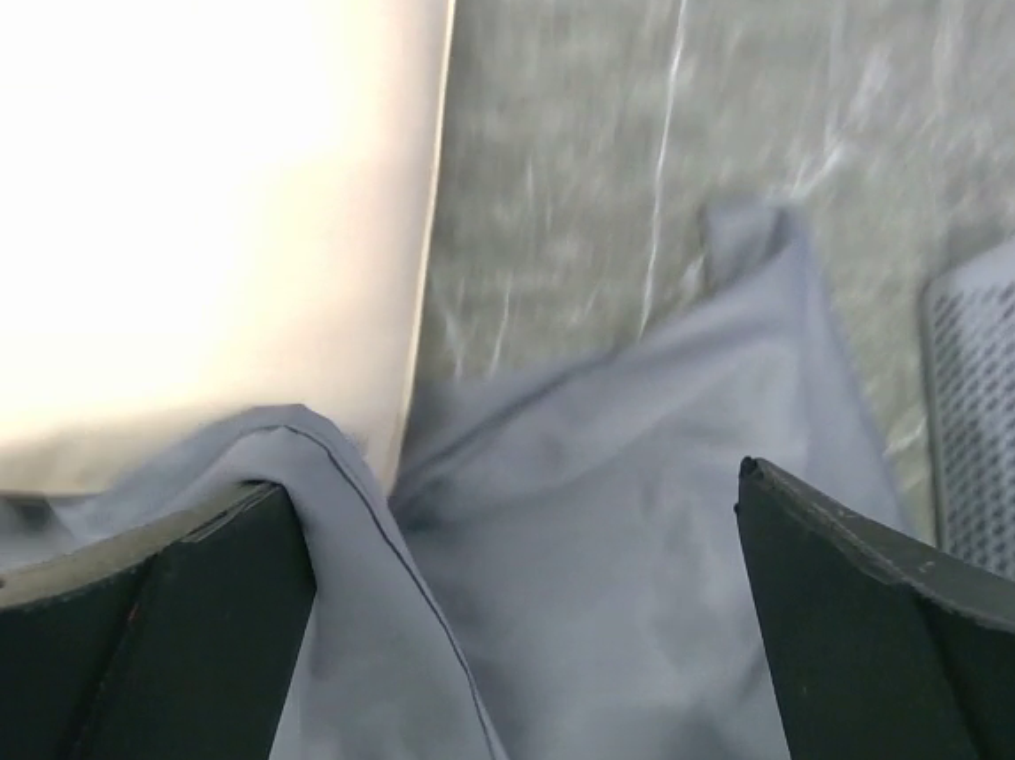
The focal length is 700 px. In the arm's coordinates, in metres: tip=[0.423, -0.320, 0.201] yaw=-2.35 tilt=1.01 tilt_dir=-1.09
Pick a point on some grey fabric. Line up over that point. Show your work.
Grey fabric: pixel (553, 604)
Going straight down, the gripper lands at: (403, 447)
Error right in the picture ≈ 0.090 m
Error up in the picture ≈ -0.081 m
Picture right, in the arm's axes = (cos(yaw), sin(yaw)) = (cos(-2.35), sin(-2.35)) = (-0.703, -0.711)
Picture up, in the arm's axes = (-sin(yaw), cos(yaw)) = (0.711, -0.703)
Move = error right × picture right + error up × picture up = 0.090 × (-0.703, -0.711) + (-0.081) × (0.711, -0.703) = (-0.121, -0.007) m
Goal = tip + move = (0.423, -0.320) + (-0.121, -0.007) = (0.302, -0.327) m
Length of the move = √((-0.121)² + (-0.007)²) = 0.121 m
Lined up before moving (within 0.02 m)? 0.121 ≥ 0.02, so no
